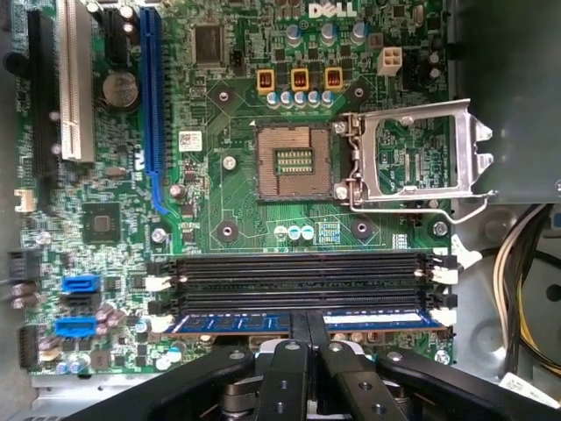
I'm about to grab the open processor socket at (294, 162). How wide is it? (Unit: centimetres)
4.0 cm.
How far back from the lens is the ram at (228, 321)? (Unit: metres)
0.181 m.
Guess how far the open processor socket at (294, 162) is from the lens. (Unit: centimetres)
19.2 cm.
